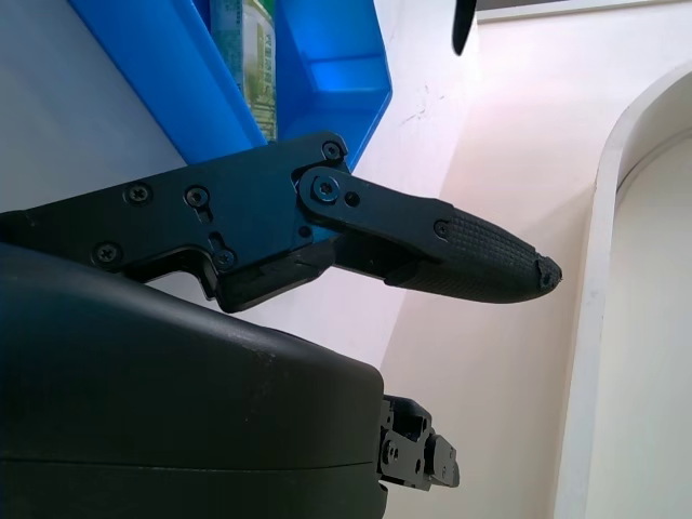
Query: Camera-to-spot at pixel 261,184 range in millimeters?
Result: The spot at pixel 261,184 sits about 86 mm away.
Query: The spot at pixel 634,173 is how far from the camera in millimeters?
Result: I'd say 966 mm.
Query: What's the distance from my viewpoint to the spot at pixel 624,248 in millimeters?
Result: Maybe 911 mm.
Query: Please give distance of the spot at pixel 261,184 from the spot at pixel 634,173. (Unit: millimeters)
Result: Roughly 1115 mm in a straight line.
